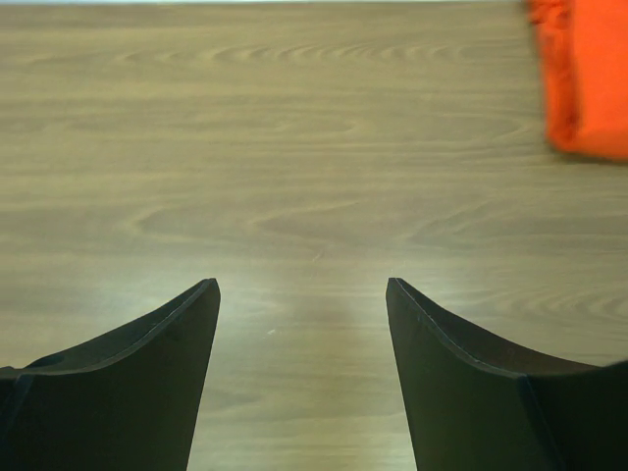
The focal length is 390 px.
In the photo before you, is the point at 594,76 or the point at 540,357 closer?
the point at 540,357

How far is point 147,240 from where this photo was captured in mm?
345

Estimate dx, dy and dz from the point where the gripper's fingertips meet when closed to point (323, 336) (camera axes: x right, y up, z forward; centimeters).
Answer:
(1.2, -6.2, 17.0)

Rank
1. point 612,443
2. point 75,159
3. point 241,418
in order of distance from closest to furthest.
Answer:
point 612,443 → point 241,418 → point 75,159

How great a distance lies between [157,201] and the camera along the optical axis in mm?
352

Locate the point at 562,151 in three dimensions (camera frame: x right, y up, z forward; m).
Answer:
(0.219, 0.076, 0.338)

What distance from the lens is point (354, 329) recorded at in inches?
12.55

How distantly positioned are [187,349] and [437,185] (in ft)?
0.918

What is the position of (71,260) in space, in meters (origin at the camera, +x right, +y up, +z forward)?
(-0.223, -0.021, 0.346)

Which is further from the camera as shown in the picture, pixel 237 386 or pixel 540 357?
pixel 237 386

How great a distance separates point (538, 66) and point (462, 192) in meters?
0.147

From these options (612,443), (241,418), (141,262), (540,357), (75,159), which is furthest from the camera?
(75,159)

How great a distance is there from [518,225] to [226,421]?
294mm

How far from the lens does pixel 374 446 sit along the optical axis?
0.300 m

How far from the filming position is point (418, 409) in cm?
10.5

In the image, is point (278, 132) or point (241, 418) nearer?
point (241, 418)

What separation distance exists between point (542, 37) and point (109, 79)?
42.0 cm

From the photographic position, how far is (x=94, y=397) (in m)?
0.067

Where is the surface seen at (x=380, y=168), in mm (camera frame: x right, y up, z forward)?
(57, 62, 346)

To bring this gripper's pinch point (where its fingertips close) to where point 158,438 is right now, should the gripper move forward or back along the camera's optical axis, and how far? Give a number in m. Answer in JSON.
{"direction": "back", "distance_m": 0.056}

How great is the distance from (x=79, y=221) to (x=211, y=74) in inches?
7.36

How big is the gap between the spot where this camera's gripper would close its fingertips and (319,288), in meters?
0.180

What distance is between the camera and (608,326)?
0.307m

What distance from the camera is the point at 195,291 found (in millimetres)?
129

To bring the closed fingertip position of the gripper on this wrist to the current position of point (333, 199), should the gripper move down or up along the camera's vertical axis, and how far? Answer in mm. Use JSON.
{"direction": "up", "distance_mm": 53}

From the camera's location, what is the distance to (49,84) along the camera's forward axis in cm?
38.5

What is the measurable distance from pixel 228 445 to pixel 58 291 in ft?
0.662
